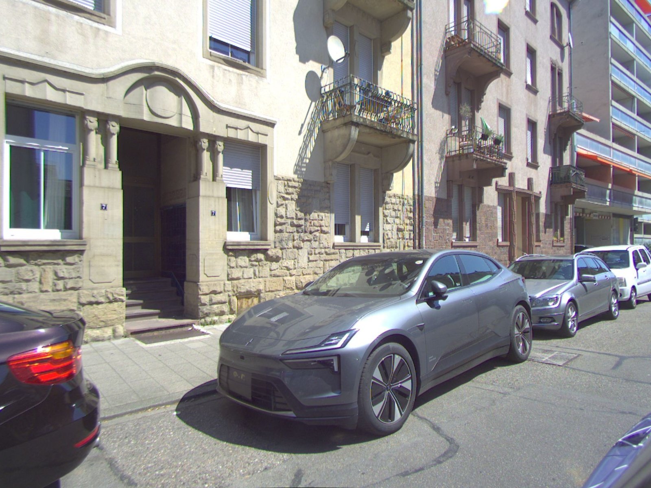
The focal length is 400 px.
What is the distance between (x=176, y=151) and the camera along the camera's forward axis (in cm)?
849

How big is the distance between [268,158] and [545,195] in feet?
55.1

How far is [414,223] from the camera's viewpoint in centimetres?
1261

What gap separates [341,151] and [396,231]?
3390mm

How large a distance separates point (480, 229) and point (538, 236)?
6.46 m

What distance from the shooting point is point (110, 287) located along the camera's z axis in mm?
6462

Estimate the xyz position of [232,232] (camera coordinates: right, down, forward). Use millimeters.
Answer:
(-1989, -230, 8491)

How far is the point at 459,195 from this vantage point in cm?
1496

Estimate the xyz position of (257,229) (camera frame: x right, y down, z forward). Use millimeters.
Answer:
(-1531, -302, 8960)

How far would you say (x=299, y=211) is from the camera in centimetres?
933

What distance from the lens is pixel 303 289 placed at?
16.6ft

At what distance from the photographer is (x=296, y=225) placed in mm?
9301

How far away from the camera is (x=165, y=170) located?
8.96 m

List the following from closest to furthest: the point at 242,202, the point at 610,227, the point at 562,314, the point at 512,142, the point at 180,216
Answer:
the point at 562,314, the point at 180,216, the point at 242,202, the point at 512,142, the point at 610,227

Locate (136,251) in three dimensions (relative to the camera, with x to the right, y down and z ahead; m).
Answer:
(-4.17, 0.17, 8.75)

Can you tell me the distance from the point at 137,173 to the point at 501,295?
7.60 m

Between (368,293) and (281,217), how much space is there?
12.6 ft

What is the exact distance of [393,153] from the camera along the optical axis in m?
11.3

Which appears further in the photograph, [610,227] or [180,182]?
[610,227]

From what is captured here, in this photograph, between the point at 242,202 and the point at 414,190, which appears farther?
the point at 414,190

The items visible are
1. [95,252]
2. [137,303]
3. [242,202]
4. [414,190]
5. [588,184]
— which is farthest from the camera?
[588,184]

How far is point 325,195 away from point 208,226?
3.28m

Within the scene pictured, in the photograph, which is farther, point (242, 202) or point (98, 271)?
point (242, 202)
